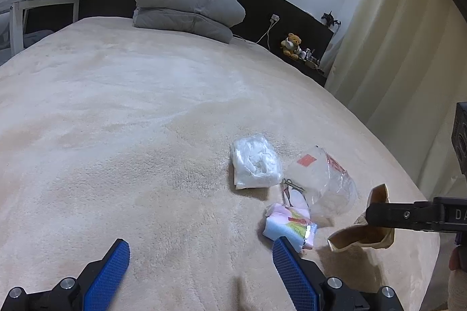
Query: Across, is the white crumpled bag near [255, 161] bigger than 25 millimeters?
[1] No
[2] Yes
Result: [2] Yes
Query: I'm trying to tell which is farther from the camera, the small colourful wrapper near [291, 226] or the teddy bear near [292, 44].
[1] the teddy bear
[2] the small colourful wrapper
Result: [1] the teddy bear
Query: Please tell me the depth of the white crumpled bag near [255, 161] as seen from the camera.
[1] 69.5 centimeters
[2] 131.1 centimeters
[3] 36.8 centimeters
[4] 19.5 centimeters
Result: [4] 19.5 centimeters
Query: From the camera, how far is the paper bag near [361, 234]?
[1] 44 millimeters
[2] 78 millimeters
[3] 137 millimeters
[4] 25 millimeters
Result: [3] 137 millimeters
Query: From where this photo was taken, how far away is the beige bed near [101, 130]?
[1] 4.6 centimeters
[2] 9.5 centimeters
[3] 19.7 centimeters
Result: [3] 19.7 centimeters
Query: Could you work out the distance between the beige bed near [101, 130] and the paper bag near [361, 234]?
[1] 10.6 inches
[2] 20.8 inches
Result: [1] 10.6 inches
